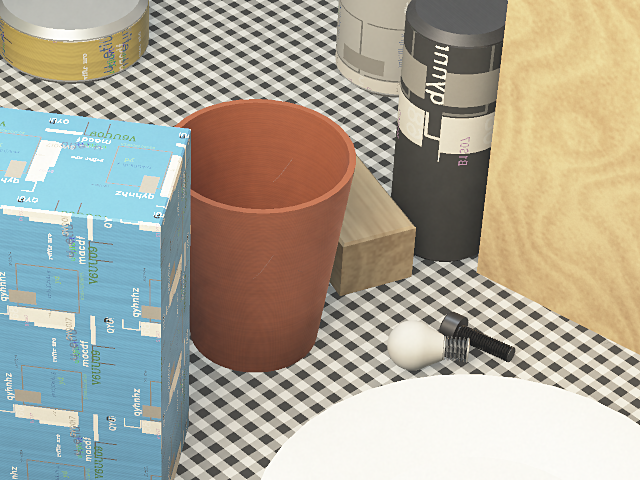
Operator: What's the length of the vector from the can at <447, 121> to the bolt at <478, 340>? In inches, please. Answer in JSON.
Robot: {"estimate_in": 4.1}
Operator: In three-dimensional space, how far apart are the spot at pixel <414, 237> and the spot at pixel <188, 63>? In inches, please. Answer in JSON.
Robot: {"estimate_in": 8.6}
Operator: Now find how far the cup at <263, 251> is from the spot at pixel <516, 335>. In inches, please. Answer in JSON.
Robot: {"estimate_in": 6.0}
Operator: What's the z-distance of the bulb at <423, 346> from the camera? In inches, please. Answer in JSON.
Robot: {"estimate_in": 38.6}
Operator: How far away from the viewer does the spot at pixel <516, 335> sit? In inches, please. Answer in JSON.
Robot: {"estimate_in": 40.1}
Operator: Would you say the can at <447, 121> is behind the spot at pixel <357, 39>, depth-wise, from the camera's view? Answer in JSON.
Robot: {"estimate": false}
